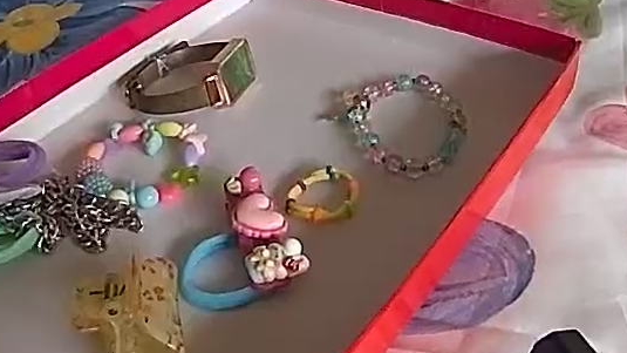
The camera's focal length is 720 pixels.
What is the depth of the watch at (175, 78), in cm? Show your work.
Real size ≈ 6.9 cm
Edge pixels: (121, 85), (255, 69)
Size in pixels = √((255 − 121)² + (85 − 69)²) = 135 px
Depth = focal length × real size / size in pixels = 720 × 6.9 / 135 = 36.8 cm
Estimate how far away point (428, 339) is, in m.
0.23
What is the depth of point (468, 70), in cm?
34.6
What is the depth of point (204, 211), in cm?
29.4
